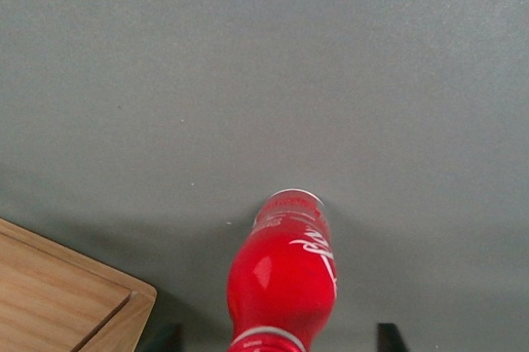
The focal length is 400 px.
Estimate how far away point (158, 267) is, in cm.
30.1
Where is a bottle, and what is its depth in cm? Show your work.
Pixel: (279, 281)
Opposite edges: (227, 302), (322, 328)
Span in the image = √((322 - 227)² + (328 - 302)²) = 98 px
True span ≈ 4.3 cm
Distance from the camera = focal length · true span / span in the image = 400 · 4.3 / 98 = 17.6 cm
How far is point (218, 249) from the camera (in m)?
0.297
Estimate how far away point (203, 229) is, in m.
0.294
